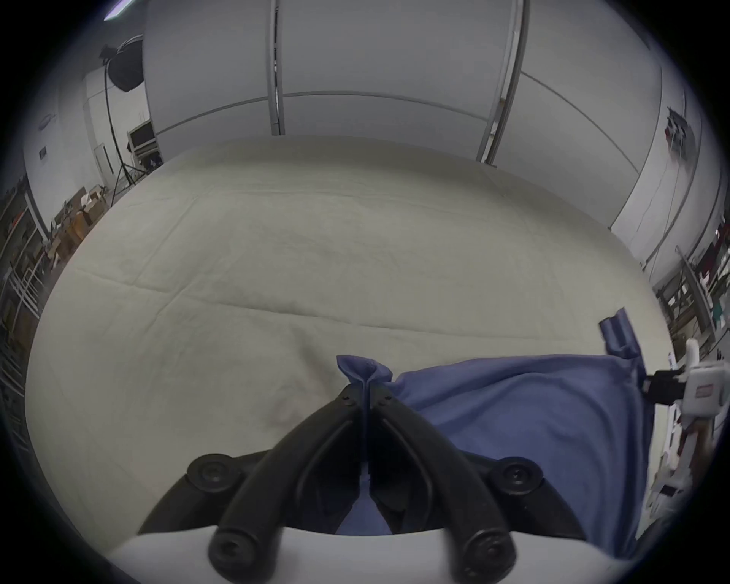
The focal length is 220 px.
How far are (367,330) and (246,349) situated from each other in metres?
0.100

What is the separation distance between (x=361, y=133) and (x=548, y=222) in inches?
33.14

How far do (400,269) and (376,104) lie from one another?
2.981 ft

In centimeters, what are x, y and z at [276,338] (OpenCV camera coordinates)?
(-7.1, 3.6, 16.1)

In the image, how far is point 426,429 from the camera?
0.067 metres

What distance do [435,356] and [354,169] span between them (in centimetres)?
34.9

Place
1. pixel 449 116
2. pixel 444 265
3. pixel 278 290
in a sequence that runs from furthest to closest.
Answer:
pixel 449 116 → pixel 444 265 → pixel 278 290

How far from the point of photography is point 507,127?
63.1 cm

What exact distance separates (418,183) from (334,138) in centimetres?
35.2

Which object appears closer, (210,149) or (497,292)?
(497,292)

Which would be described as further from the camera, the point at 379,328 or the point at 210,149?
the point at 210,149

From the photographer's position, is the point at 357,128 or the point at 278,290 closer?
the point at 278,290

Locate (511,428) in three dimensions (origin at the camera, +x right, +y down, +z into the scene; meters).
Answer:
(0.114, 0.106, 0.121)

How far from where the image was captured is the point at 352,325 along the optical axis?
0.571ft

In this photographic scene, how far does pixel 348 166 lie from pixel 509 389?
1.366ft

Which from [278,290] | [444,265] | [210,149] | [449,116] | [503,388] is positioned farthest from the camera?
[449,116]

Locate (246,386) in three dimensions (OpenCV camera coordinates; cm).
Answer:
(-8.8, 7.0, 13.5)

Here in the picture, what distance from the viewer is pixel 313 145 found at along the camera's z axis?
0.453 meters

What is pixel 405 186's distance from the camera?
32.9 cm

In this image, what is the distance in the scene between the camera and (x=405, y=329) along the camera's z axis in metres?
0.176

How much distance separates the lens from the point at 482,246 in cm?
25.3

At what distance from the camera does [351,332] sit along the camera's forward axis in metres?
0.170

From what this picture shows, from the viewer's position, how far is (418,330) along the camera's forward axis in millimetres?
176
